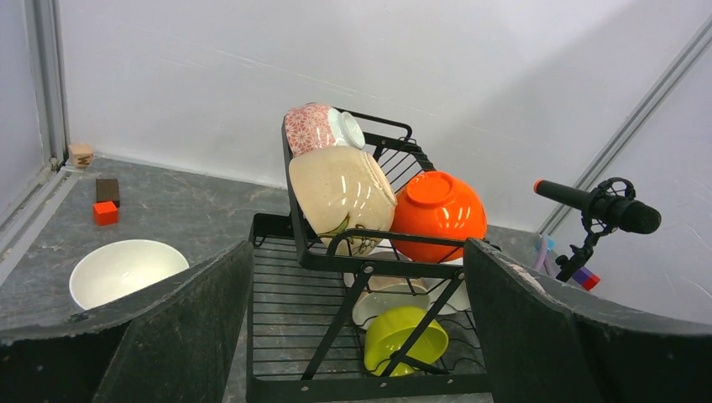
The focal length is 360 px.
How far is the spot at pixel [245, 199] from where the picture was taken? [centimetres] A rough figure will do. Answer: around 70 centimetres
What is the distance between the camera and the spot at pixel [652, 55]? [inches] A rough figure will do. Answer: around 32 inches
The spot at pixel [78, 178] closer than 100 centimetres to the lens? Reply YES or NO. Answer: YES
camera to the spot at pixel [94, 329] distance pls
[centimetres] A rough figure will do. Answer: around 6 centimetres
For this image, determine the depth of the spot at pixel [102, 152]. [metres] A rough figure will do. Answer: around 0.68 metres
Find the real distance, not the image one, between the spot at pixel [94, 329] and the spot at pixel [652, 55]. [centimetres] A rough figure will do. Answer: around 108 centimetres
